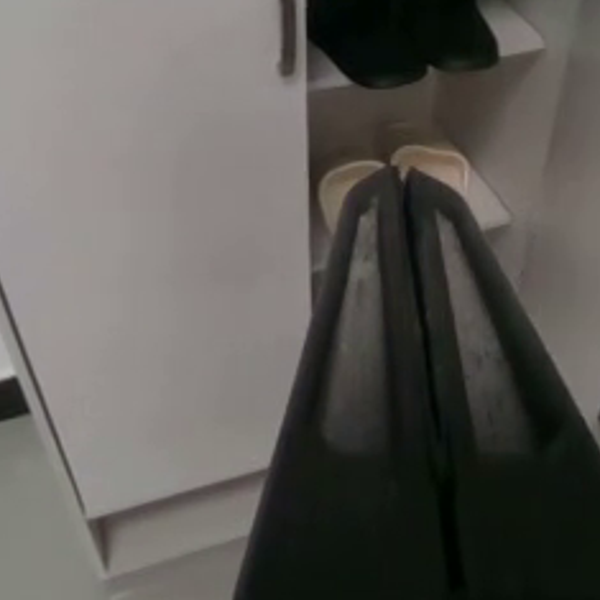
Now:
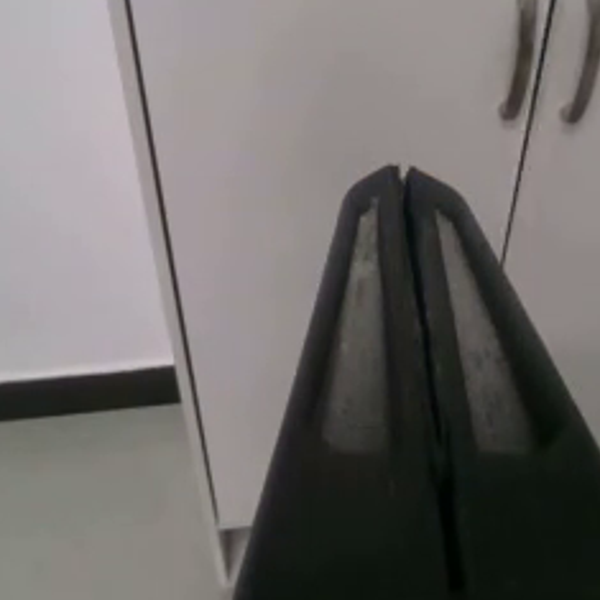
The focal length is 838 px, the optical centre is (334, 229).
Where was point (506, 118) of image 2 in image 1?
[285, 75]
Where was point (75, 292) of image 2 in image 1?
out of view
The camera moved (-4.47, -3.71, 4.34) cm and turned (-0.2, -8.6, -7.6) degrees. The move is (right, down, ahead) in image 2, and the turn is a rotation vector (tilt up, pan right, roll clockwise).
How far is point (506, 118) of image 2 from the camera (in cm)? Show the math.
Same point in image 1: (285, 75)
Lens distortion: small
Corrected for the turn = (285, 75) rotated by (0.2, 8.6, 7.6) degrees = (432, 75)
Shift in x = 432 − 506 = -74 px
Pixels from centre = 432 − 334 = 98 px
Depth = (focal length × move right − pixels from centre × move ahead) / shift = (838 × (-4.47) − 98 × 4.34) / (-74) = (-3745.86 − 425.32) / (-74) = -4171.18 / (-74) = 56.4 cm
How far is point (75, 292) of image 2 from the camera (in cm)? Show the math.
Same point in image 1: out of view, so can't triangulate
Depth ≈ 100.6 cm
